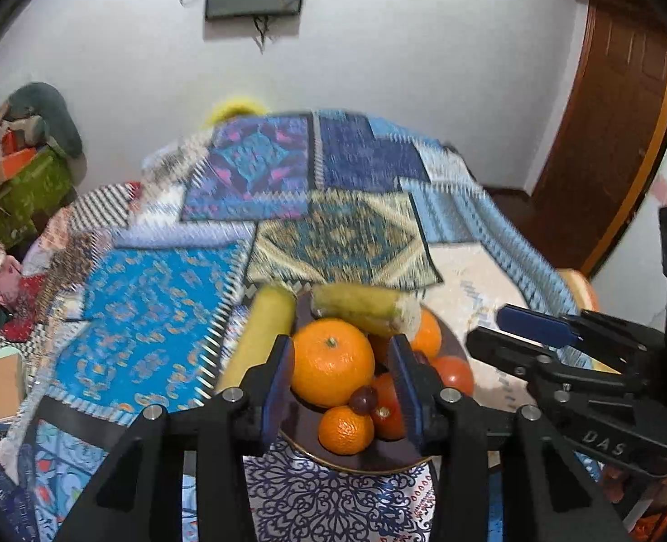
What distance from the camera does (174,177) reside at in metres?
0.434

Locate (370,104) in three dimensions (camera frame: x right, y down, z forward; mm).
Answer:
(179, -832, 1208)

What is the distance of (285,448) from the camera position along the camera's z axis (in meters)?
0.174

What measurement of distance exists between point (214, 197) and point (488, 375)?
0.438 meters

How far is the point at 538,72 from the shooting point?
1091 mm

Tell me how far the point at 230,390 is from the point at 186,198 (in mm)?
396

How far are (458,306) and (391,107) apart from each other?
1.300m

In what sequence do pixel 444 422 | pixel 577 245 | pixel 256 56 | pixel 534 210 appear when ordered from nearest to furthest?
pixel 444 422
pixel 256 56
pixel 577 245
pixel 534 210

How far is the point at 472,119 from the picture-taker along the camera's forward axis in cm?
134.9

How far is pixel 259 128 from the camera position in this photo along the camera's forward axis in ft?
1.539

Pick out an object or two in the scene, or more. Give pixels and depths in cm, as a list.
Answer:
- patchwork blanket [160,305]: 25.9 cm

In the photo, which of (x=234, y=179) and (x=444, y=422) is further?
(x=234, y=179)

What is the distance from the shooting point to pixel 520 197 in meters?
1.872

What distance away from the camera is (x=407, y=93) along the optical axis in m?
1.184

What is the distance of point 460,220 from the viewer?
1.362ft

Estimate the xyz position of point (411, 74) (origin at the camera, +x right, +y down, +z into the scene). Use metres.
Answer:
(0.381, -0.992, 1.103)

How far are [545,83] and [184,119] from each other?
223.1 cm

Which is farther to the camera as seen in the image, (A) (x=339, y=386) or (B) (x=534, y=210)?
(B) (x=534, y=210)
